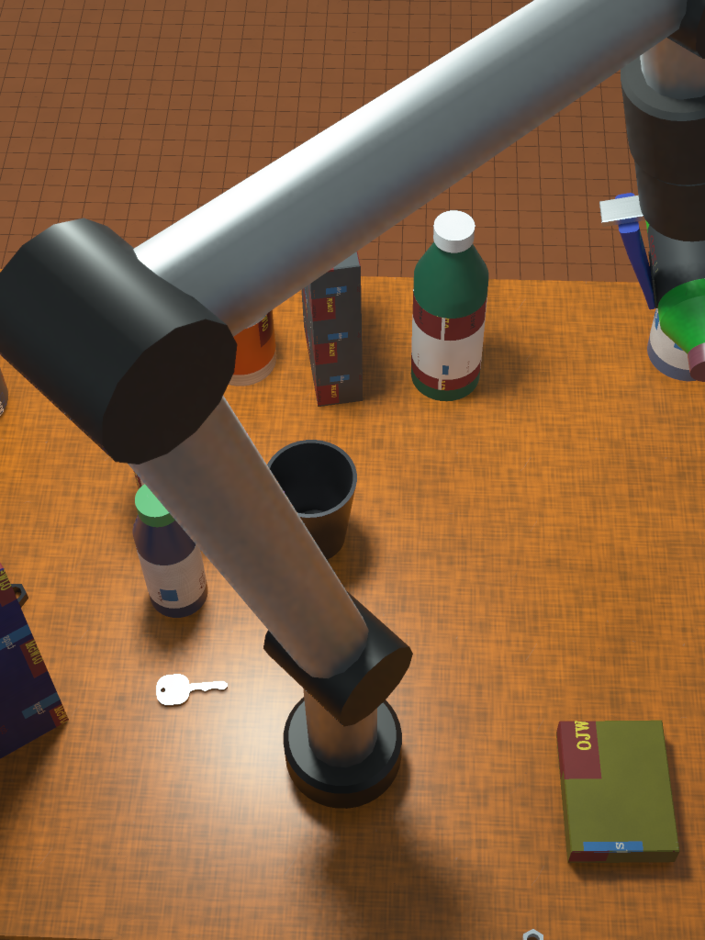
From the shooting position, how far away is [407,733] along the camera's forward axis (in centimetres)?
102.5

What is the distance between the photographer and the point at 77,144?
7.319 feet

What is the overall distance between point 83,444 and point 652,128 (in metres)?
0.574

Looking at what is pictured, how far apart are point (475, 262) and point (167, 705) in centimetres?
39.7

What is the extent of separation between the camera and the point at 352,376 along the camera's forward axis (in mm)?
1160

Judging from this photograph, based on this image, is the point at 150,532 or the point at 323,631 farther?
the point at 150,532

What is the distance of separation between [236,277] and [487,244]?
161.2cm

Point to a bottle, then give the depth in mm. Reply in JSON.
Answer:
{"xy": [168, 559], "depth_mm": 1009}

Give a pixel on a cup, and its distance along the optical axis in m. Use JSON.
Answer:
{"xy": [318, 488], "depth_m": 1.107}

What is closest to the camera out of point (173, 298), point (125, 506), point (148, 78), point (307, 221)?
point (173, 298)

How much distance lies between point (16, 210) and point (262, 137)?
0.391 meters

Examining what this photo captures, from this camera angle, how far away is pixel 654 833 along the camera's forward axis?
0.958m

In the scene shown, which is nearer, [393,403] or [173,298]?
[173,298]

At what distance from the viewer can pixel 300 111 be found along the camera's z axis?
7.429ft

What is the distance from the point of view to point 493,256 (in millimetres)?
2088

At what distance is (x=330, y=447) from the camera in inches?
42.03

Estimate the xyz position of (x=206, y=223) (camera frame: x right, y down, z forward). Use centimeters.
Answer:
(-5.4, -9.1, 53.2)

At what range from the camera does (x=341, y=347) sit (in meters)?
1.127

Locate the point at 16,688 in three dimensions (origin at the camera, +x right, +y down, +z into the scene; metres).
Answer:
(-0.224, 0.145, 0.961)
